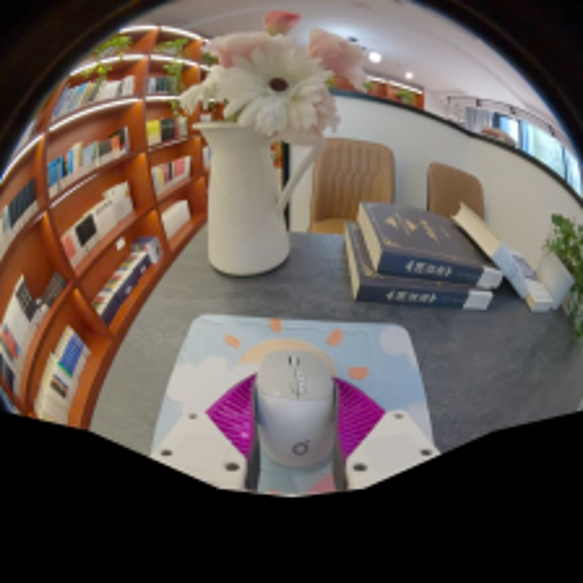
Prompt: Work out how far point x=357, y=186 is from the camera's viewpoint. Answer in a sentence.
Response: Point x=357, y=186 lies at roughly 1012 millimeters from the camera.

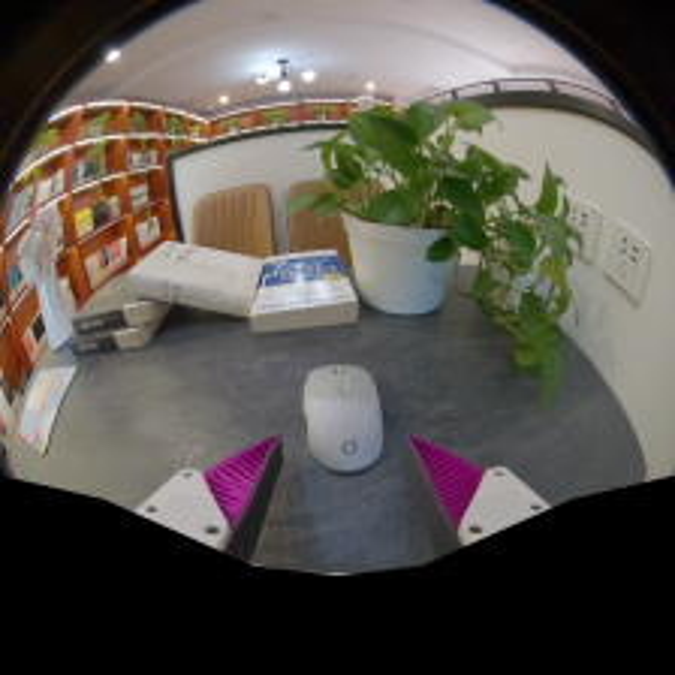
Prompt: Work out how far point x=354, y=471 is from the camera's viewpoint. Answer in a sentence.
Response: Point x=354, y=471 lies at roughly 187 millimeters from the camera.

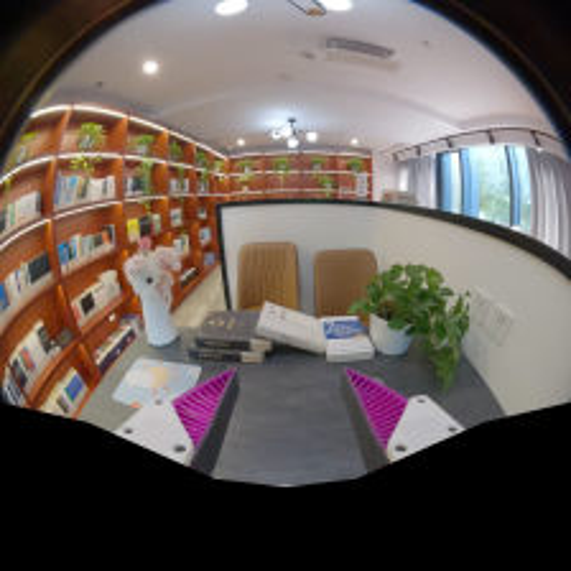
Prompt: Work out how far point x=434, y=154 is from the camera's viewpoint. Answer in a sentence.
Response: Point x=434, y=154 lies at roughly 2532 millimeters from the camera.

